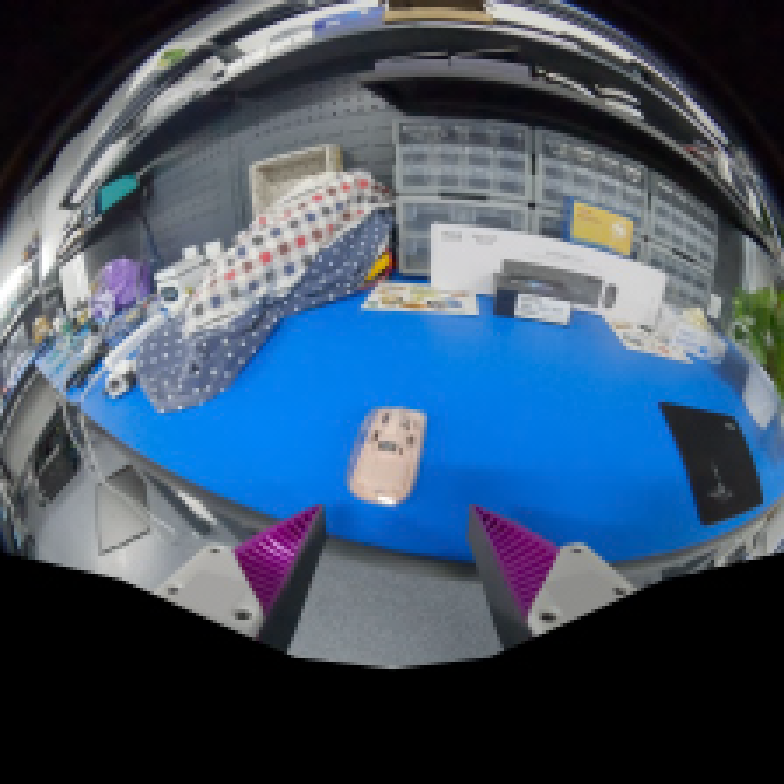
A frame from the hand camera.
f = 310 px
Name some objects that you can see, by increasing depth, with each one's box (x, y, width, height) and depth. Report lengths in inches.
1. beige computer mouse: [346, 406, 81, 102], 10.1 in
2. polka dot cloth: [136, 210, 256, 203], 15.3 in
3. yellow box: [570, 200, 64, 56], 16.5 in
4. wicker basket: [248, 144, 95, 73], 27.2 in

